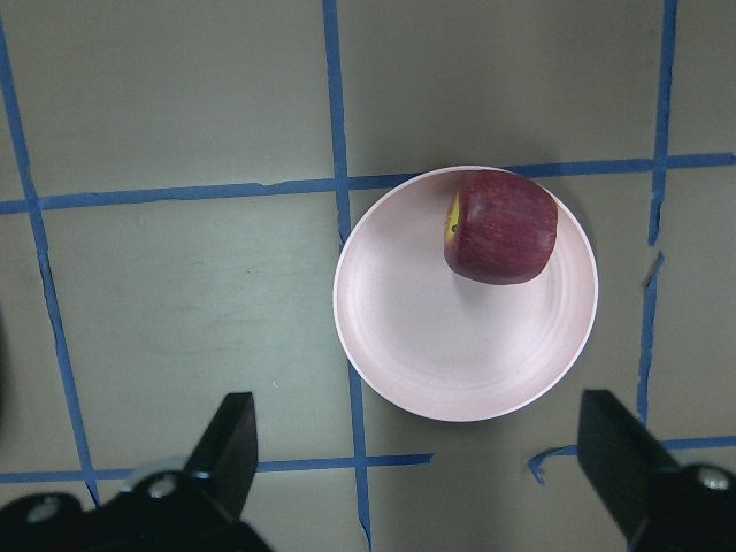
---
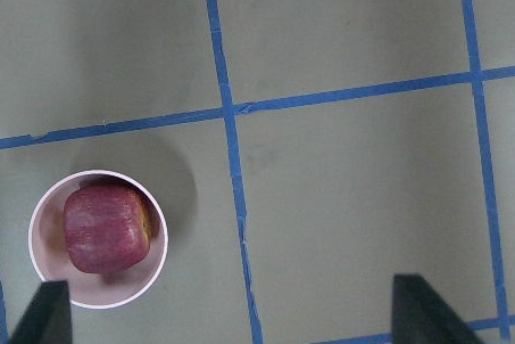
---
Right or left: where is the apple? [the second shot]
left
